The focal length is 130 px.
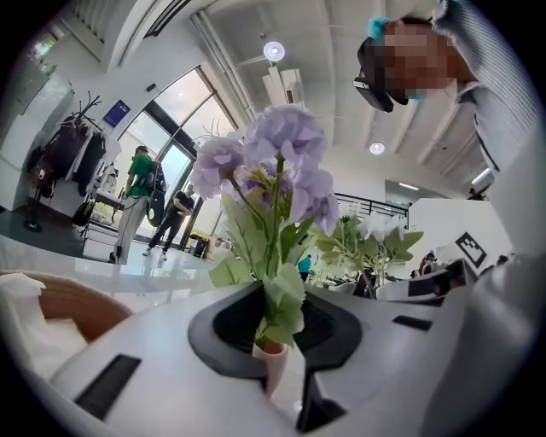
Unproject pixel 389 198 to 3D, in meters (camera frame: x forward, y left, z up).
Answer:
(4.464, -5.167, 0.866)

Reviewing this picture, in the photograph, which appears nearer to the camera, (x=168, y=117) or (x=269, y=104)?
(x=168, y=117)

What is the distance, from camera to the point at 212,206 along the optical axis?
3.953 meters

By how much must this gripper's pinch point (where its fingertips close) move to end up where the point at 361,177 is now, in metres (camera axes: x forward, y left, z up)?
(4.473, -3.708, 1.755)

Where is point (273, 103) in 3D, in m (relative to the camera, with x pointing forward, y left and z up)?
(3.345, -0.069, 3.679)

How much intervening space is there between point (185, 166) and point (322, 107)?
4.914 meters

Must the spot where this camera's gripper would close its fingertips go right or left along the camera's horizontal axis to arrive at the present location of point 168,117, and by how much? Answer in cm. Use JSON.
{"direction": "left", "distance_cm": 226.1}

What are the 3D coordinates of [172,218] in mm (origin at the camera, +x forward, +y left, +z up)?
(2125, 1883, 2)

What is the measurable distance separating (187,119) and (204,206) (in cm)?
244.7

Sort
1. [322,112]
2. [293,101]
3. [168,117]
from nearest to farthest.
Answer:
[168,117] < [293,101] < [322,112]

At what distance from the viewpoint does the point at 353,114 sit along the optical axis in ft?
11.452

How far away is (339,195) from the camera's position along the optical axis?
4.639 metres

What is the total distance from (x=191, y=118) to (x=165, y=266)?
348.5cm

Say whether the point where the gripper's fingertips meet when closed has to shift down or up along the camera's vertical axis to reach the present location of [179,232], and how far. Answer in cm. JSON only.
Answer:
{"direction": "down", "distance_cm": 33.3}

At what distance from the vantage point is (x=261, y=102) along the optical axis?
4.026 m

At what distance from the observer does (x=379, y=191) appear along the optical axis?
424.3cm

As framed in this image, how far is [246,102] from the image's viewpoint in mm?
3167

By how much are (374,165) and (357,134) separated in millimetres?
1523

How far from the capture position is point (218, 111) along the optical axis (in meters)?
3.164

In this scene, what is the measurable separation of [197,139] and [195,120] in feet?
1.732

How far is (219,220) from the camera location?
166.78 inches

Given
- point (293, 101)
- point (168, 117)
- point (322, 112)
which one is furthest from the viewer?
point (322, 112)

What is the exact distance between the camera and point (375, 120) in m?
3.272

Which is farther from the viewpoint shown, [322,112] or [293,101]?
[322,112]

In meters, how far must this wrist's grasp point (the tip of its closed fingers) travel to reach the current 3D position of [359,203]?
5.420

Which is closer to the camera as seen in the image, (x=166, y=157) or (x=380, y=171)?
(x=166, y=157)

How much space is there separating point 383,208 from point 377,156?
2.501 metres
